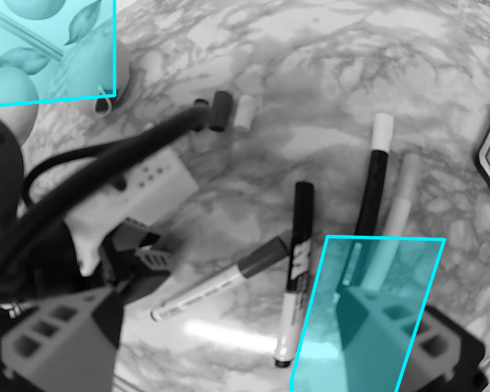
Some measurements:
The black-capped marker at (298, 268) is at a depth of 16.6 cm.
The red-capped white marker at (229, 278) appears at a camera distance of 18.7 cm.
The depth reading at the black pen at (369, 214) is 15.4 cm.
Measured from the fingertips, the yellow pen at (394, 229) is 12.4 cm away.
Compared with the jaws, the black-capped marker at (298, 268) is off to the right.
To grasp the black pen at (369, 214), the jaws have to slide right.
